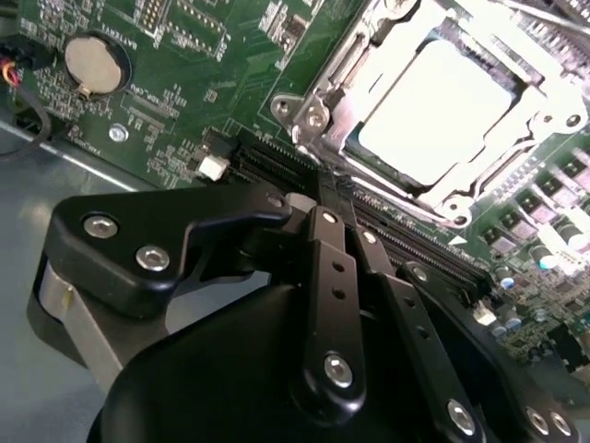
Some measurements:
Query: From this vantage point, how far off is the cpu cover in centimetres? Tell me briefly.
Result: 13.2 centimeters, roughly.
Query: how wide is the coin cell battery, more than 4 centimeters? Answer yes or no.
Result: No
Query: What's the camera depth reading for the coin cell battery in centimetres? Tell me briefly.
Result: Looks like 13.0 centimeters.
